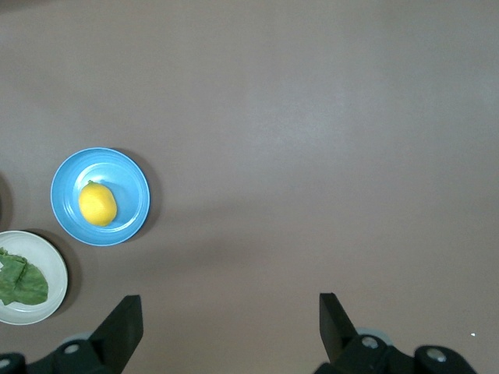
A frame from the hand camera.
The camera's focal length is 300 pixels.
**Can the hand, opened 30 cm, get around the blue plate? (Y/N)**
Y.

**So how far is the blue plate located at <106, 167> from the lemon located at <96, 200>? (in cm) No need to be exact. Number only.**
8

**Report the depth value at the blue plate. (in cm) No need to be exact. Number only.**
61

